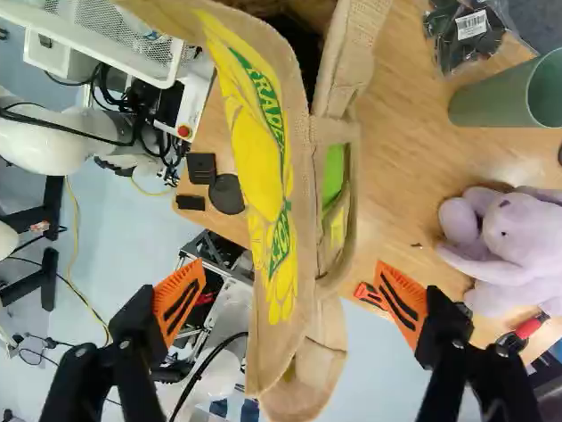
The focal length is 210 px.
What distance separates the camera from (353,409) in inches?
65.63

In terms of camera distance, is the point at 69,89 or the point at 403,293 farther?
the point at 69,89

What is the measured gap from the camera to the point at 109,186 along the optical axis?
1280 millimetres

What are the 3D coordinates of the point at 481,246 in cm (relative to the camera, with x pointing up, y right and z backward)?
(-6.7, 37.8, -38.0)

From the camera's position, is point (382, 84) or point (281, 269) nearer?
point (281, 269)

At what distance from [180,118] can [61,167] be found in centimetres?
31.2

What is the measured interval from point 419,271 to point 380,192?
225mm

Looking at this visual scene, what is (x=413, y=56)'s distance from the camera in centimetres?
37.1

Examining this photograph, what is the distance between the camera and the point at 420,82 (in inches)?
15.01

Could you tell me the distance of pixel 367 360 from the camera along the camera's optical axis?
4.916 feet

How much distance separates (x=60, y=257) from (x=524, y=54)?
2326 mm

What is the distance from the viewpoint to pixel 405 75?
0.38 m

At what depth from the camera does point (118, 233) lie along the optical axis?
1371 mm

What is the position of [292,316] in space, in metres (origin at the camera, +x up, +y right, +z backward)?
(-0.122, 0.014, -0.242)

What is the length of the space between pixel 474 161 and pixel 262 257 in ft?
1.50

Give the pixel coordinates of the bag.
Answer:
(263, 175)

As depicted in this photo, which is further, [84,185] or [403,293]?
[84,185]

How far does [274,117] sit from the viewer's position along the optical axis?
8.84 inches
